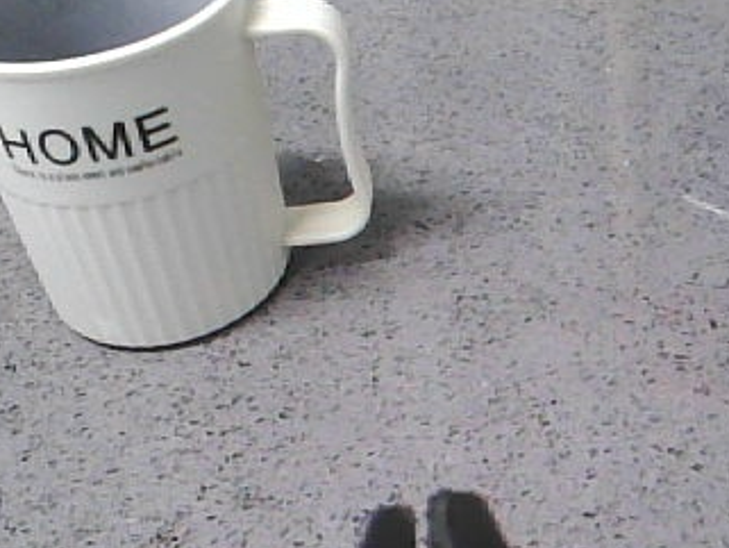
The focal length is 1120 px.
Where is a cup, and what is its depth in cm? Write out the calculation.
Pixel: (121, 3)
Edges: (2, 196), (344, 31)
Size in pixels = √((344 - 2)² + (196 - 31)²) = 380 px
True size ≈ 10.2 cm
Depth = focal length · true size / size in pixels = 1120 · 10.2 / 380 = 30.1 cm
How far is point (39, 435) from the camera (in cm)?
30.8
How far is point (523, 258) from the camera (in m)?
0.35
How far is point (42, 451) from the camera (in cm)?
30.3
